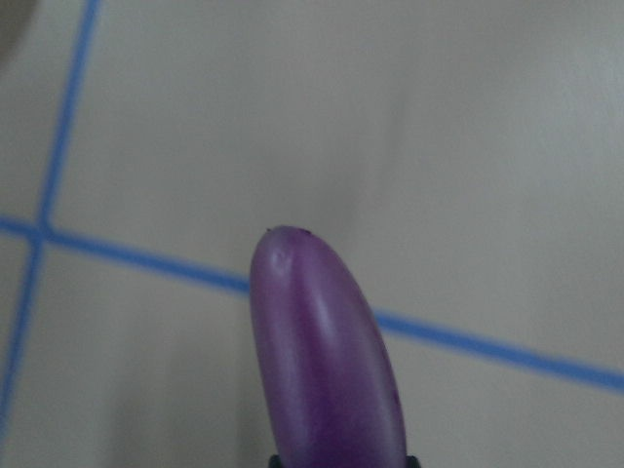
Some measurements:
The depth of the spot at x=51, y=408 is 28.6 centimetres.
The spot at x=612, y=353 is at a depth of 24.7 centimetres.
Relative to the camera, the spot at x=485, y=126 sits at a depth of 26.1 centimetres.
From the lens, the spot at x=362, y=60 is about 27.2 centimetres away.
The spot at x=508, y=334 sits 25.4 centimetres from the camera.
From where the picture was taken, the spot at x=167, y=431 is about 27.6 centimetres away.
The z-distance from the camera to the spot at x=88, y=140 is 29.2 centimetres.
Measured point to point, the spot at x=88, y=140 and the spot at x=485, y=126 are 24.6 centimetres apart.
